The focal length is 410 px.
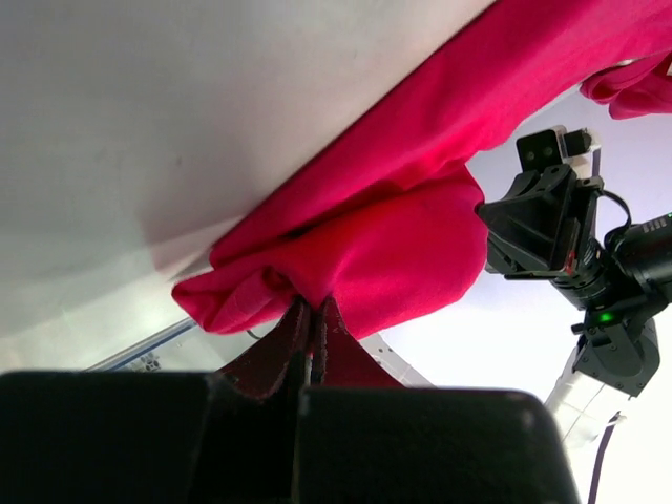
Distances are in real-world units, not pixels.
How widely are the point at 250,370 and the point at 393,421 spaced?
0.054m

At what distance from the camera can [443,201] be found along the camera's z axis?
0.212m

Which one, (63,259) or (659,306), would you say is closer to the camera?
(63,259)

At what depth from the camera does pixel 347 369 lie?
83mm

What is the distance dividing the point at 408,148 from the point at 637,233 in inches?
13.18

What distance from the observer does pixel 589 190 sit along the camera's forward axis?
0.347 meters

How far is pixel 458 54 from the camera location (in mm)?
119

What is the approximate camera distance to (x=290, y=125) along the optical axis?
0.091 m

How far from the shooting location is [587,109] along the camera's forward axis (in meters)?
0.653

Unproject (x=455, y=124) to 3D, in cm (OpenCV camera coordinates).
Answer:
(4.0, -4.3, 13.6)

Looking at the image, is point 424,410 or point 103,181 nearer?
point 424,410

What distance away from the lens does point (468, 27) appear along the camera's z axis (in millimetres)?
113

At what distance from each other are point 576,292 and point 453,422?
42.2cm

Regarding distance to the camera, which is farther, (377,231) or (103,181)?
(377,231)

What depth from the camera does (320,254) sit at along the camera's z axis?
0.489 ft

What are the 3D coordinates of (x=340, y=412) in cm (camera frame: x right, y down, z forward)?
(0.0, 1.2, 3.2)

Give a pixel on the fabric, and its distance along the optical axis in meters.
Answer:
[399,242], 0.187 meters
